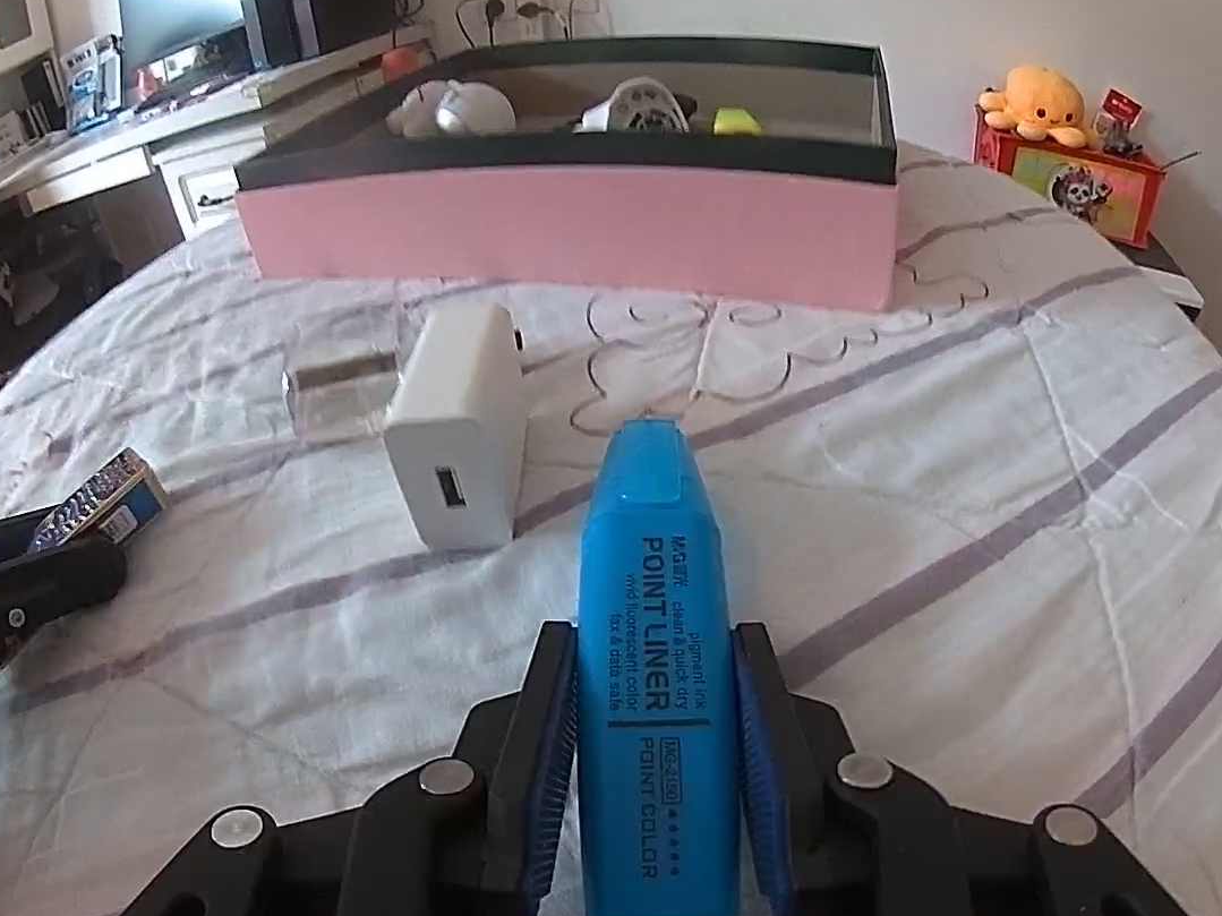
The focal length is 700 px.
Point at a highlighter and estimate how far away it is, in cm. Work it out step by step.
Position in the image: (658, 688)
Edge pixels: (578, 677), (732, 674)
Span in pixels = √((732 − 578)² + (677 − 674)²) = 154 px
True span ≈ 2.3 cm
Depth = focal length × true span / span in pixels = 700 × 2.3 / 154 = 10.5 cm
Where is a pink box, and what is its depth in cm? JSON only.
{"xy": [777, 219], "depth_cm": 21.6}
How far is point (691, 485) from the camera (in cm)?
13.2
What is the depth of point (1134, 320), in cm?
21.5
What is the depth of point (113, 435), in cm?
20.3
